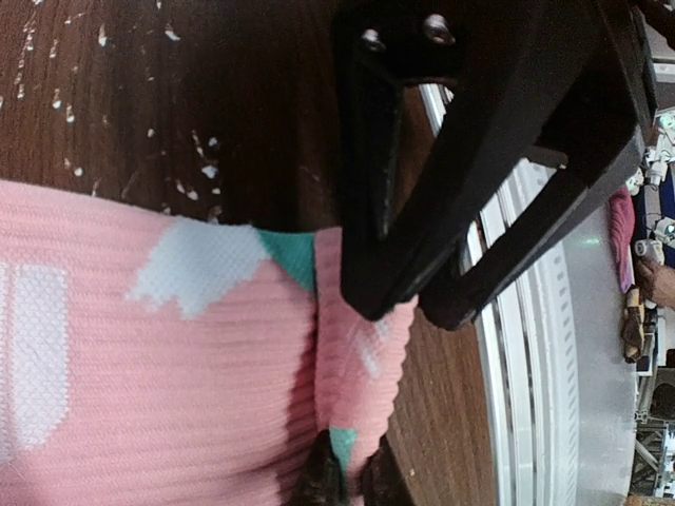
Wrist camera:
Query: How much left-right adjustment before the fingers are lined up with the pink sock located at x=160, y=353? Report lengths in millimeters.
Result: left: 42 mm
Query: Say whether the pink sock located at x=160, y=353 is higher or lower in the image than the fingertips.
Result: higher
